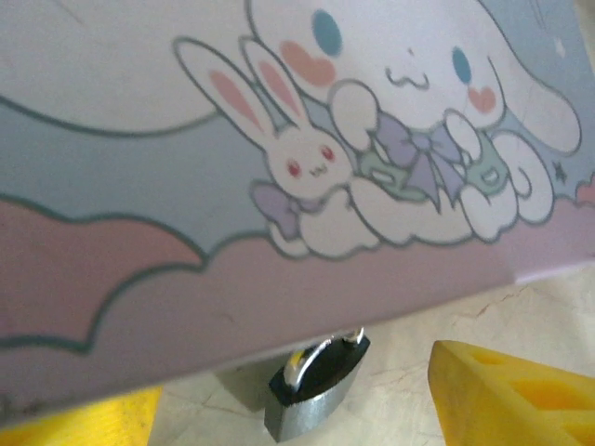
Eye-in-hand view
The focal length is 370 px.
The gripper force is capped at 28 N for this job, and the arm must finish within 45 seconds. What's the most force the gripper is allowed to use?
The gripper may use at most 28 N.
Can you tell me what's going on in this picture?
A pastel object printed with white cartoon characters fills most of the view, with a small metal item beneath it on a pale surface and yellow gripper fingers at the bottom.
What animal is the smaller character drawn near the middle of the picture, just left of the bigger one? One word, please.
Rabbit
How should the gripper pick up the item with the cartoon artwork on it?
Grip opposite edges gently, avoiding scratches.
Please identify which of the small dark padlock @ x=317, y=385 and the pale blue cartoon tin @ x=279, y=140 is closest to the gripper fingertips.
The small dark padlock
